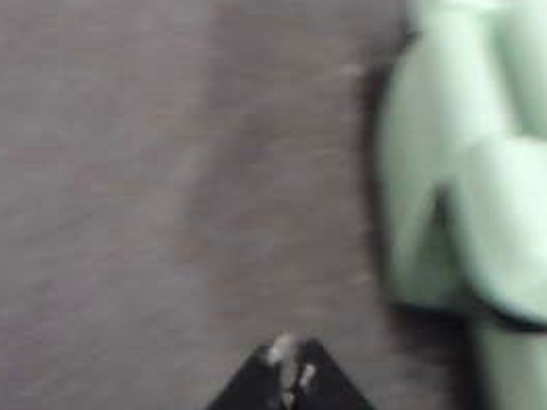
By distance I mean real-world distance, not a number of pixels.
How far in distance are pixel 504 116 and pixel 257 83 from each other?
135mm

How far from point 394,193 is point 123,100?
0.107 m

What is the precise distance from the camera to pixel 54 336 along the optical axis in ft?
0.862

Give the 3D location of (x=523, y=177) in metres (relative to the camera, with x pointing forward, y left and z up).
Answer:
(0.248, -0.066, 0.007)

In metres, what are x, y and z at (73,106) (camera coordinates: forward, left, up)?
(0.339, 0.072, 0.036)

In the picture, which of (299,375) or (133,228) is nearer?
(299,375)

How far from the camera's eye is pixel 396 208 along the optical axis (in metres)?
0.321

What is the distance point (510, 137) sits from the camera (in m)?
0.263

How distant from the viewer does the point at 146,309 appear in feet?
0.919

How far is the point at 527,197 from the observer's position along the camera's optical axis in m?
0.242

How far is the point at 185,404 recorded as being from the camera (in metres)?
0.261

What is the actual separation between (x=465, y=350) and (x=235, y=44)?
17.2 centimetres

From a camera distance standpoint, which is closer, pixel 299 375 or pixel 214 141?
pixel 299 375

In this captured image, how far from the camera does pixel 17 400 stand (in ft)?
0.805

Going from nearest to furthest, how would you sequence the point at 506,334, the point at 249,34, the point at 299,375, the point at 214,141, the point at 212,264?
the point at 299,375, the point at 506,334, the point at 212,264, the point at 214,141, the point at 249,34

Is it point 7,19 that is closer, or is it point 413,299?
point 413,299

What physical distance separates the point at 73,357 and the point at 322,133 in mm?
154

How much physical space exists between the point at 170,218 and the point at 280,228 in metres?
0.039

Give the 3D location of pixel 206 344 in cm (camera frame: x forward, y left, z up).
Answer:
(27.8, 2.0, -4.1)

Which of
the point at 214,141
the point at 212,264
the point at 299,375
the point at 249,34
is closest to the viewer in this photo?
the point at 299,375

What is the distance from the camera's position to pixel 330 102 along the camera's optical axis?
39.4 cm

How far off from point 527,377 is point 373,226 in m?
0.108

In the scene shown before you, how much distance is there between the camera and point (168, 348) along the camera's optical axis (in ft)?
0.895
